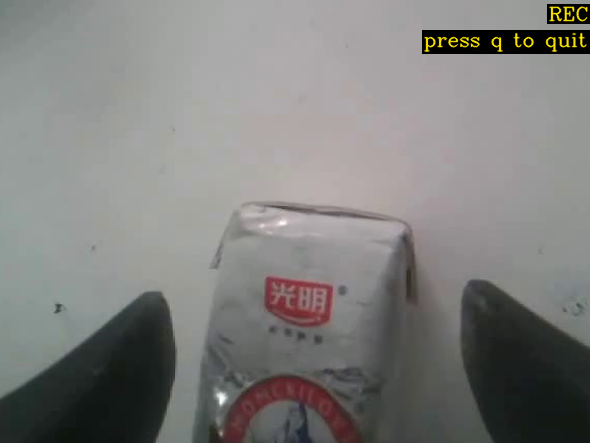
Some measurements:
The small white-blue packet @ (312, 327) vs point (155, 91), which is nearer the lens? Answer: The small white-blue packet @ (312, 327).
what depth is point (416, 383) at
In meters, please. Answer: ~0.16 m.
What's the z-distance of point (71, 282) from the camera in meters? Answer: ~0.18 m.
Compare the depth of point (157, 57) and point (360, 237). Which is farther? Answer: Point (157, 57).
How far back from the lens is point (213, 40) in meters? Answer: ~0.17 m.
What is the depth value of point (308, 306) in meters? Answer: ~0.12 m.
